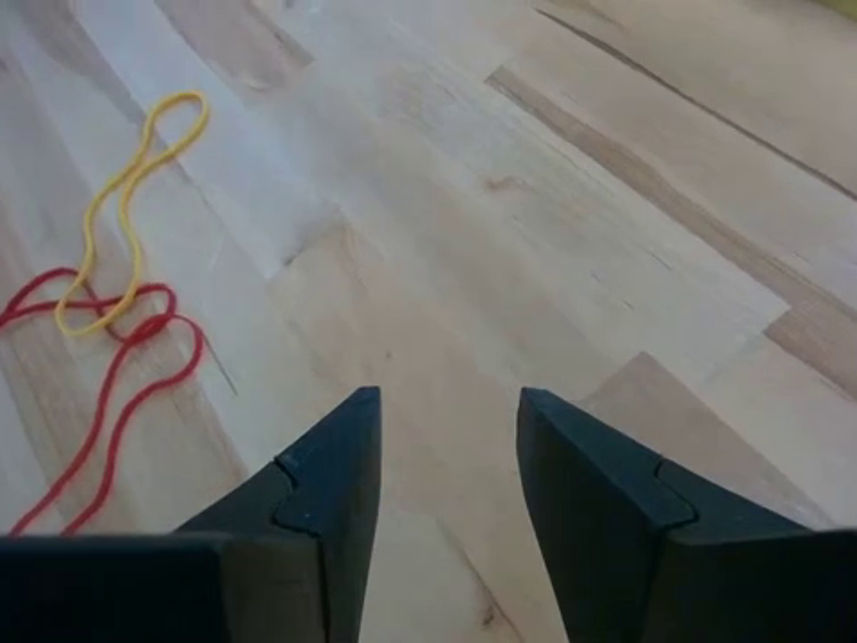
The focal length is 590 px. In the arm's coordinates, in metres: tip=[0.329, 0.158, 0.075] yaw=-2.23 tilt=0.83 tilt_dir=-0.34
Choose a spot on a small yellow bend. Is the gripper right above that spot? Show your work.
Small yellow bend: pixel (127, 179)
Going straight down, the gripper lands at: (529, 485)
Offset right in the picture ≈ -0.190 m
Offset up in the picture ≈ 0.158 m
Picture right, in the arm's axes = (cos(yaw), sin(yaw)) = (cos(-2.23), sin(-2.23)) = (-0.612, -0.790)
Picture up, in the arm's axes = (-sin(yaw), cos(yaw)) = (0.790, -0.612)
Move = offset right × picture right + offset up × picture up = -0.190 × (-0.612, -0.790) + 0.158 × (0.790, -0.612) = (0.241, 0.053) m
Target = tip + move = (0.329, 0.158) + (0.241, 0.053) = (0.570, 0.211) m
Length of the move = √(0.241² + 0.053²) = 0.247 m
Lined up (within 0.02 m)? 0.247 ≥ 0.02, so no
